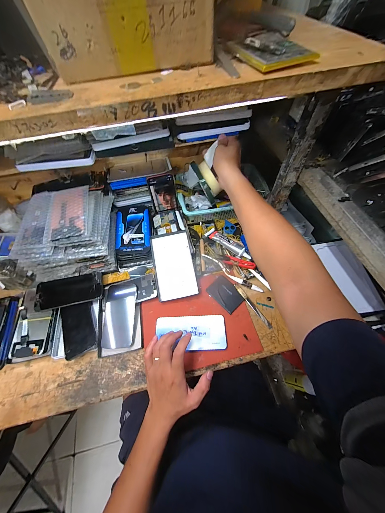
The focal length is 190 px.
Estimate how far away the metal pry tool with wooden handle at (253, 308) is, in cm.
46.9
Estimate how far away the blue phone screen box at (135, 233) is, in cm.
55.1
